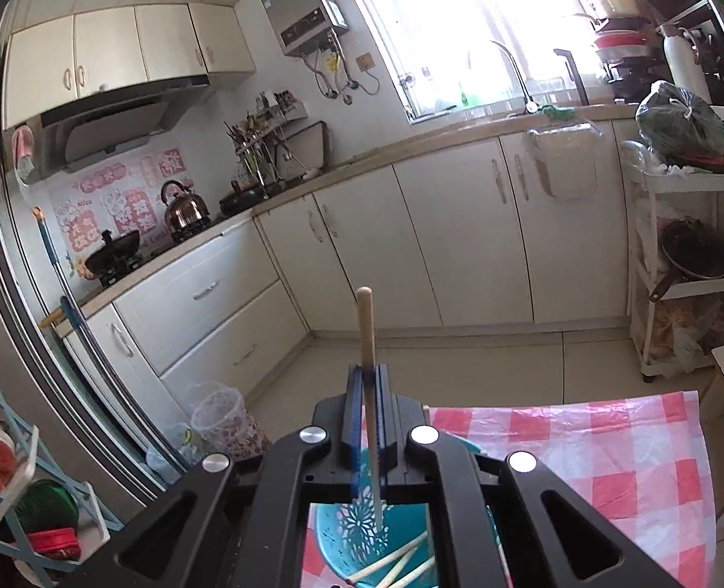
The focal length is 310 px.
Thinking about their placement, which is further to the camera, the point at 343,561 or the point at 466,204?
the point at 466,204

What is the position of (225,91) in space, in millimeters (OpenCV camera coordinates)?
(-921, -1362, 1617)

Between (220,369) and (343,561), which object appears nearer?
(343,561)

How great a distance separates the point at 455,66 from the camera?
1.155 metres

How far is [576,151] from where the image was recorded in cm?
57.8

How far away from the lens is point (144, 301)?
94.4cm

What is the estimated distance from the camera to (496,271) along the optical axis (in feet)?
3.292

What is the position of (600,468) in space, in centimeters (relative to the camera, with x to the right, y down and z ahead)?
(26.3, 19.3, 22.6)

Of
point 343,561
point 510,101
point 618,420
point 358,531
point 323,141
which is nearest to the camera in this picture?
point 343,561

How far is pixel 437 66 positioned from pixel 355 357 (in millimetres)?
1479

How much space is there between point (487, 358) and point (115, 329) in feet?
4.476

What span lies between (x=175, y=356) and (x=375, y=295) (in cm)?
86.6

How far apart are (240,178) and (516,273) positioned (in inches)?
67.46

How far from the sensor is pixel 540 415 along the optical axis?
0.334 metres

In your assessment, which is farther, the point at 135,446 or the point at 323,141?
the point at 323,141

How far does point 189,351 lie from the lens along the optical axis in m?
1.088

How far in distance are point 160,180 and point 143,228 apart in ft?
1.028

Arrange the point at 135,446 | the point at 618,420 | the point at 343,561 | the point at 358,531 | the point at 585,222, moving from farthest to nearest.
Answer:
the point at 135,446, the point at 585,222, the point at 618,420, the point at 358,531, the point at 343,561

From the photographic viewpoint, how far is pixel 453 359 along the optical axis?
114.9 centimetres

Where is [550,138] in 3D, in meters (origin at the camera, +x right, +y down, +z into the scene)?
(0.465, -0.387, 0.596)

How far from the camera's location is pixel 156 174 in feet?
4.690

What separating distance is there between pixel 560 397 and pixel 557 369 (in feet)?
0.410

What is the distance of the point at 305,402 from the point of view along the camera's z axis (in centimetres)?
125.0
